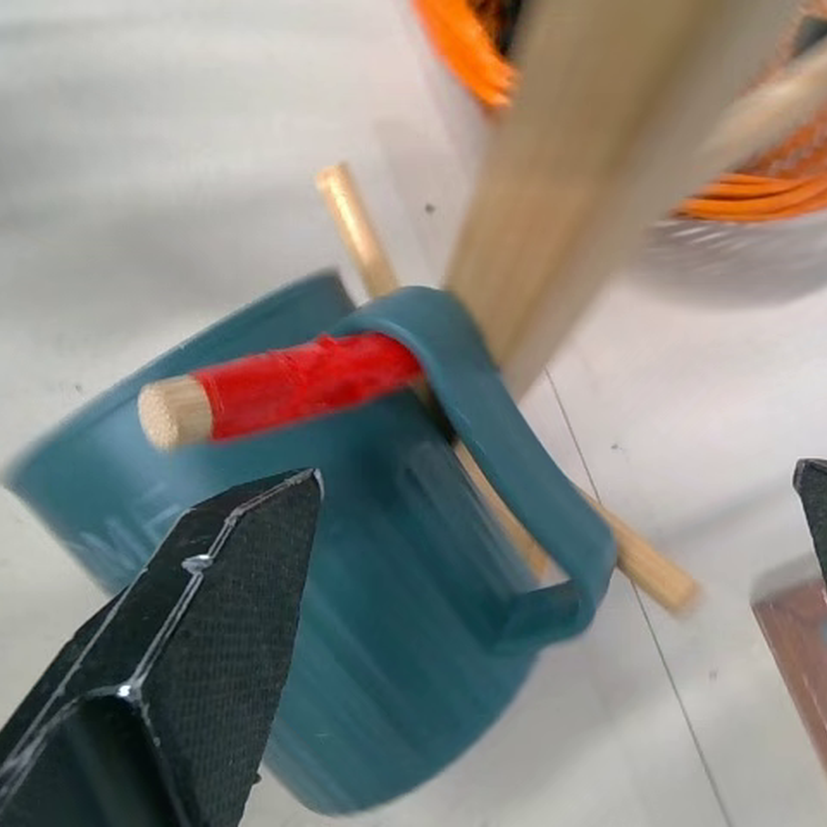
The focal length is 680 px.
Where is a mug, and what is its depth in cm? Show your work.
Position in the image: (428, 621)
Edge pixels: (185, 343), (512, 695)
Span in the image = sqrt((512 - 185)**2 + (695 - 343)**2) = 480 px
Real span ~ 9.9 cm
Distance = focal length * real span / span in the image = 680 * 9.9 / 480 = 14.0 cm
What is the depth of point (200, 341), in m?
0.12
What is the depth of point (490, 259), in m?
0.13
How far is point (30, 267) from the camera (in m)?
0.28
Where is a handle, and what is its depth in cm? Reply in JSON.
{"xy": [555, 498], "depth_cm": 12.4}
